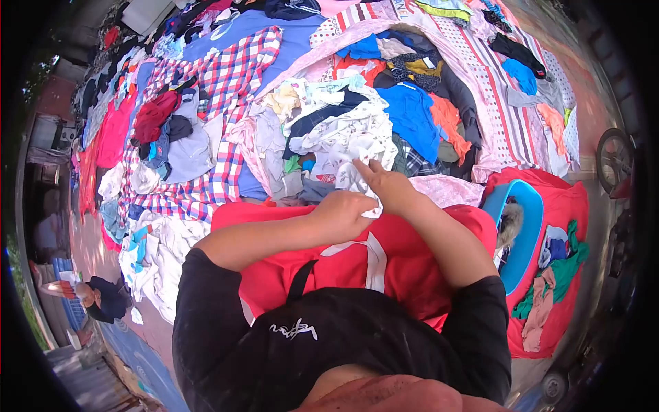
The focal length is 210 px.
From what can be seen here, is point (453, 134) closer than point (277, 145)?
Yes

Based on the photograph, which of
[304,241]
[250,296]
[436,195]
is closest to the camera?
[304,241]

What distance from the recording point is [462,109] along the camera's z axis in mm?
680

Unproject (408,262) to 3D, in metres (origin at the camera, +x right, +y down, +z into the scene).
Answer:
(0.195, 0.157, 0.451)

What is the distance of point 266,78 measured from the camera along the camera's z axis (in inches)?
40.33

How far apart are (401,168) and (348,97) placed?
346 mm

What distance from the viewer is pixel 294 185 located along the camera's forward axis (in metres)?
0.85

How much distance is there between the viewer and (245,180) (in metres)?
0.97

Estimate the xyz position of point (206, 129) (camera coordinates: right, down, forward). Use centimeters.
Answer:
(-68.3, -38.1, 103.1)

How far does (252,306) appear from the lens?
438mm

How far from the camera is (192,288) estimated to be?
0.27 meters

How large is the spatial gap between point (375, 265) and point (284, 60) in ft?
3.78

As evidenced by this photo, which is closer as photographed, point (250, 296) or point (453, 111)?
point (250, 296)

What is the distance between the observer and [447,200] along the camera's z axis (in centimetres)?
63.6

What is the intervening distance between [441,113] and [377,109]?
29.2 centimetres

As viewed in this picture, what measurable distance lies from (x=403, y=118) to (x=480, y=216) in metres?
0.49

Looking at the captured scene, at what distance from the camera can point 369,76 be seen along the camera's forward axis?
828mm

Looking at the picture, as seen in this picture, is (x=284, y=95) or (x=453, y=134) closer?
(x=453, y=134)

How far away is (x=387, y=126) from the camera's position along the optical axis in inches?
25.90

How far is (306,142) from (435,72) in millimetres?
691

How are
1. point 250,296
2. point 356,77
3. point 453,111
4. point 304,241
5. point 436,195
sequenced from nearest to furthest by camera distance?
point 304,241 < point 250,296 < point 436,195 < point 453,111 < point 356,77

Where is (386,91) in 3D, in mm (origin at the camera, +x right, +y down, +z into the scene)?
(259, -445, 797)

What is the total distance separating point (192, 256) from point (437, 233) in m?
0.45
